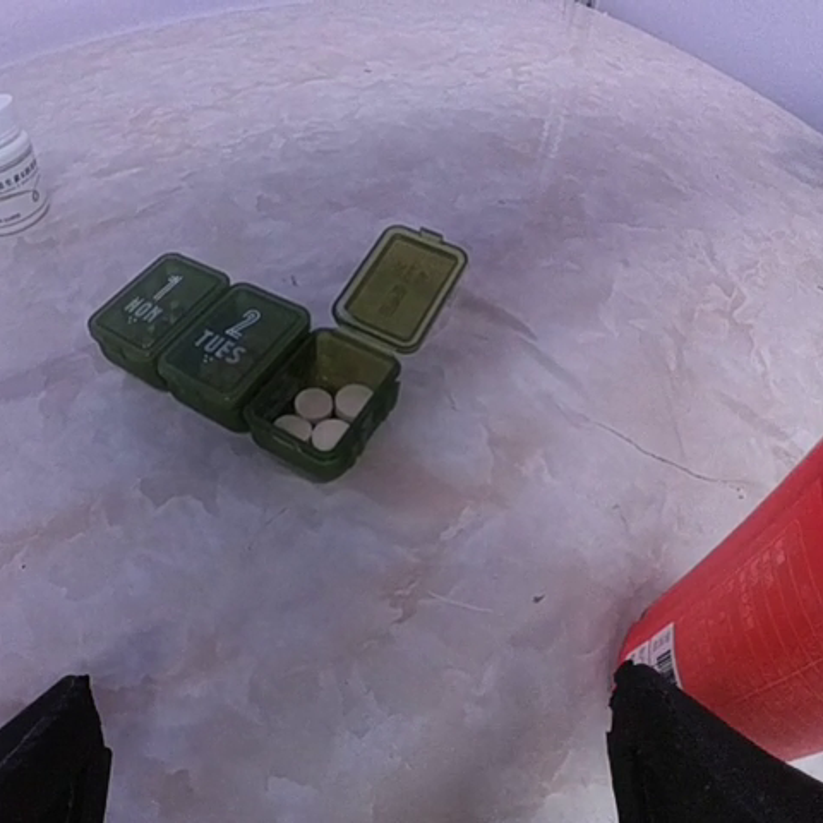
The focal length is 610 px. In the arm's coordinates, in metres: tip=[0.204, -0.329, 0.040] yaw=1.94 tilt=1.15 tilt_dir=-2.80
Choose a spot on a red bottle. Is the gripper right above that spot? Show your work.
Red bottle: pixel (775, 633)
Where the gripper would land: (346, 742)
Offset right in the picture ≈ 0.067 m
Offset up in the picture ≈ 0.000 m
Picture right, in the arm's axes = (cos(yaw), sin(yaw)) = (cos(1.94), sin(1.94)) = (-0.361, 0.933)
Picture up, in the arm's axes = (-sin(yaw), cos(yaw)) = (-0.933, -0.361)
Move = offset right × picture right + offset up × picture up = 0.067 × (-0.361, 0.933) + 0.000 × (-0.933, -0.361) = (-0.024, 0.063) m
New position = tip + move = (0.204, -0.329) + (-0.024, 0.063) = (0.180, -0.266) m
Length of the move = √((-0.024)² + 0.063²) = 0.067 m
Lined up (within 0.02 m)? 0.067 ≥ 0.02, so no
